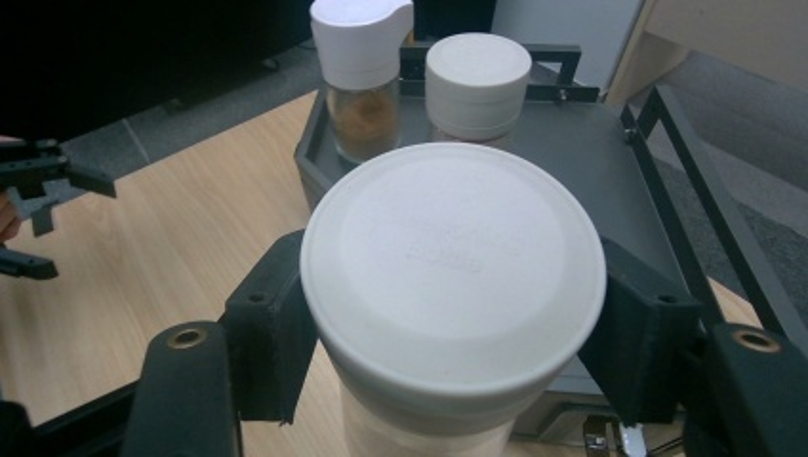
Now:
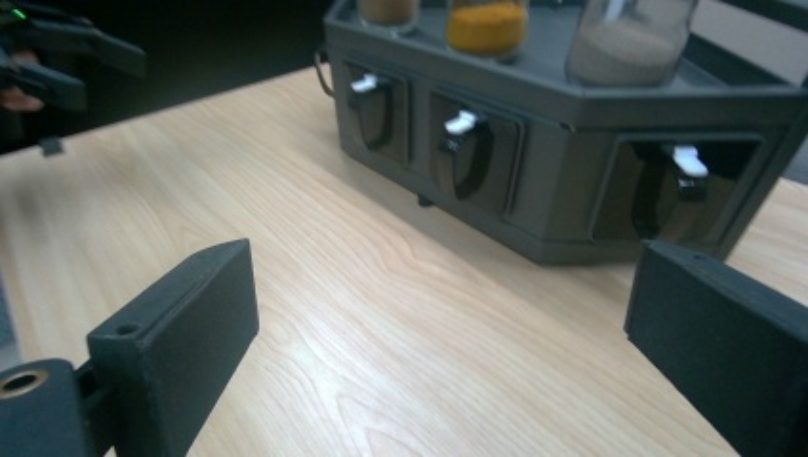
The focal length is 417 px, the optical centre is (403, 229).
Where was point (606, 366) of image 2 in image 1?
out of view
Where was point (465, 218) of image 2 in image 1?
hidden
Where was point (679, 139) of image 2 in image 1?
out of view
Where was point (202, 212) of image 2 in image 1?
hidden
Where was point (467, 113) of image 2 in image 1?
hidden
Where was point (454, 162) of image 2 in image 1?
hidden
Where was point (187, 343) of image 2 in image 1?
on the gripper
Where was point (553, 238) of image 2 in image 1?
out of view
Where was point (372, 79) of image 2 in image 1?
hidden
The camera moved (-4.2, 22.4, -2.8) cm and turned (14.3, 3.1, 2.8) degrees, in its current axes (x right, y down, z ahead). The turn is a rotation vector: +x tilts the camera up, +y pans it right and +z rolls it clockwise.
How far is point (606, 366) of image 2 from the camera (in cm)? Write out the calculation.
Match in image 1: out of view, so can't triangulate
Estimated depth: about 24.5 cm
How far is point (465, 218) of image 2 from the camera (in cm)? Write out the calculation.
Match in image 1: hidden, so can't triangulate
Estimated depth: about 33.5 cm
